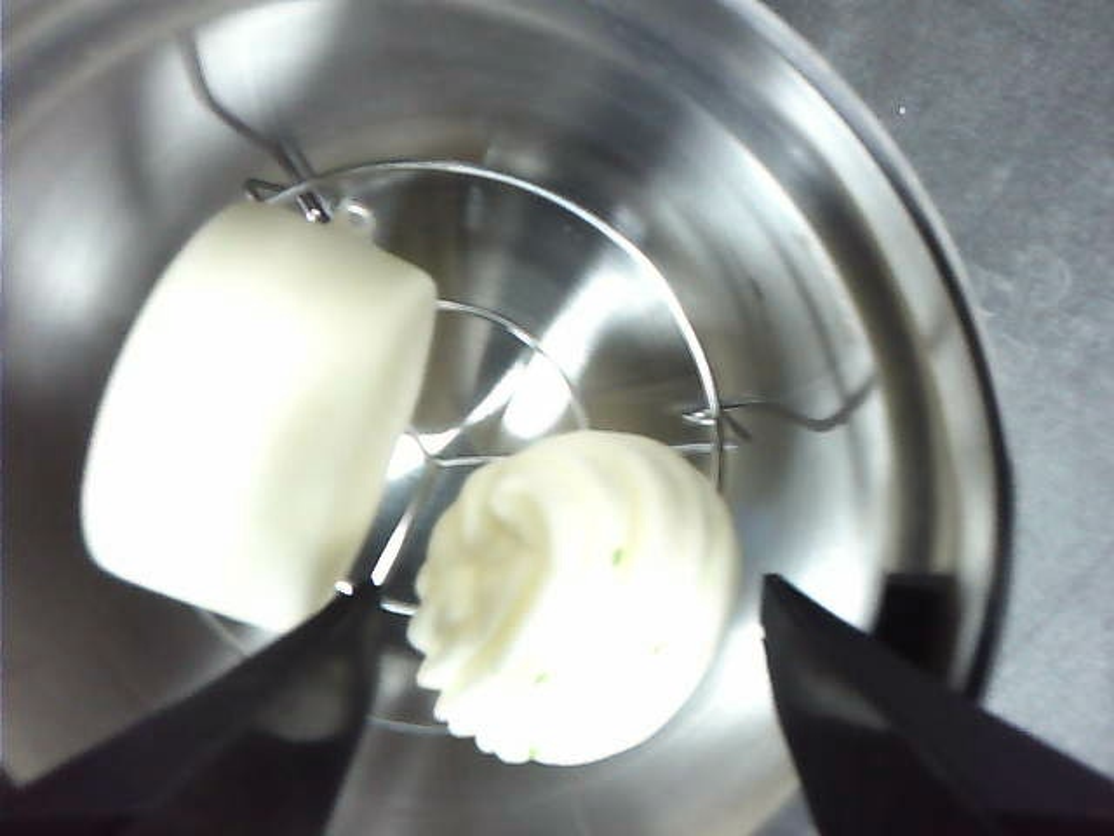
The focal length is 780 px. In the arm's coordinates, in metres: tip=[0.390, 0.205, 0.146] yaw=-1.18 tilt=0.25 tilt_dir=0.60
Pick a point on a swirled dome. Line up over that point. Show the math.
Swirled dome: at (575, 593)
Going straight down, the gripper lands at: (577, 604)
Error right in the image: about 0.000 m
Error up in the image: about 0.004 m
Image right, in the arm's axes = (cos(yaw), sin(yaw)) = (cos(-1.18), sin(-1.18)) = (0.381, -0.925)
Image up, in the arm's axes = (-sin(yaw), cos(yaw)) = (0.925, 0.381)
Move = error right * image right + error up * image up = 0.000 * (0.381, -0.925) + 0.004 * (0.925, 0.381) = (0.004, 0.002) m
New position = tip + move = (0.390, 0.205) + (0.004, 0.002) = (0.394, 0.207) m
Distance to move = sqrt(0.004^2 + 0.002^2) = 0.004 m
Already lined up (within 0.02 m)? 0.004 < 0.02, so yes
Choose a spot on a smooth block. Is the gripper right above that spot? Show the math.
Smooth block: at (253, 429)
Going straight down, the gripper lands at: (577, 604)
Error right in the image: about -0.042 m
Error up in the image: about 0.029 m
Image right, in the arm's axes = (cos(yaw), sin(yaw)) = (cos(-1.18), sin(-1.18)) = (0.381, -0.925)
Image up, in the arm's axes = (-sin(yaw), cos(yaw)) = (0.925, 0.381)
Move = error right * image right + error up * image up = -0.042 * (0.381, -0.925) + 0.029 * (0.925, 0.381) = (0.011, 0.050) m
New position = tip + move = (0.390, 0.205) + (0.011, 0.050) = (0.401, 0.255) m
Distance to move = sqrt(0.011^2 + 0.050^2) = 0.051 m
Lined up (within 0.02 m)? 0.051 >= 0.02, so no
